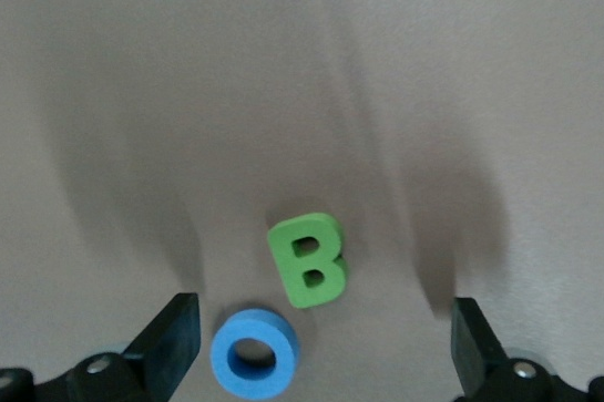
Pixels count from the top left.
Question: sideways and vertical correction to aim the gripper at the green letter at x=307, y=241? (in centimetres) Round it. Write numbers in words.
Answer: Left by one centimetre, up by three centimetres

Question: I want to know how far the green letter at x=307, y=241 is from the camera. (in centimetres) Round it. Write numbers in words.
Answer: Sixteen centimetres

